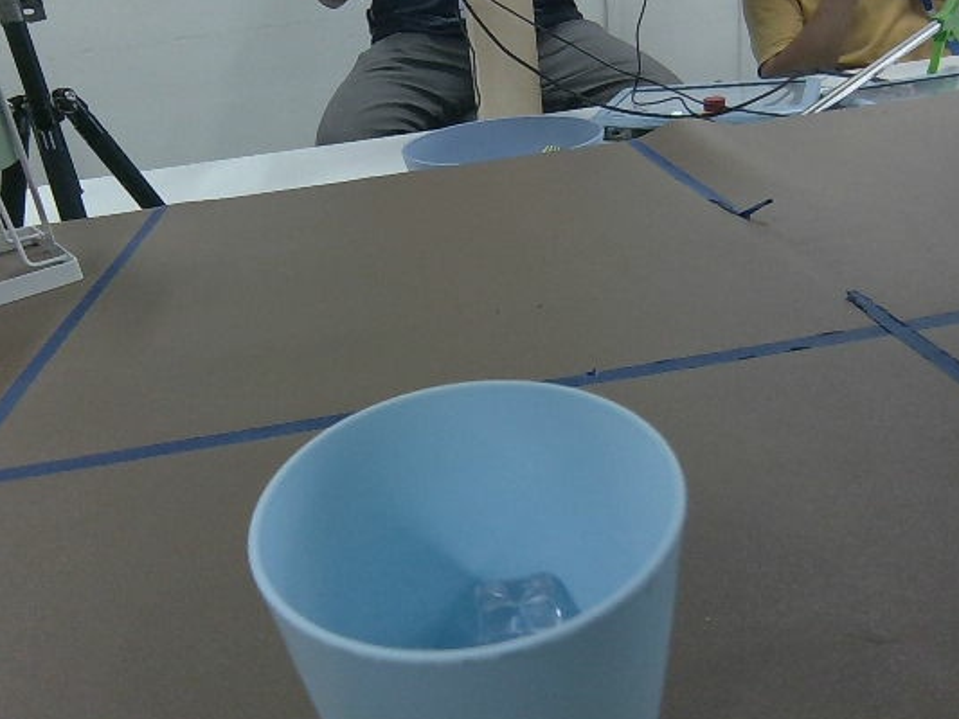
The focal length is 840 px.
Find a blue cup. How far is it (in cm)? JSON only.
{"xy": [445, 495], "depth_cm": 18.7}
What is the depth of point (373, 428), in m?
0.177
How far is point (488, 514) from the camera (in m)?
0.190
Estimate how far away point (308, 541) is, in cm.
16.2
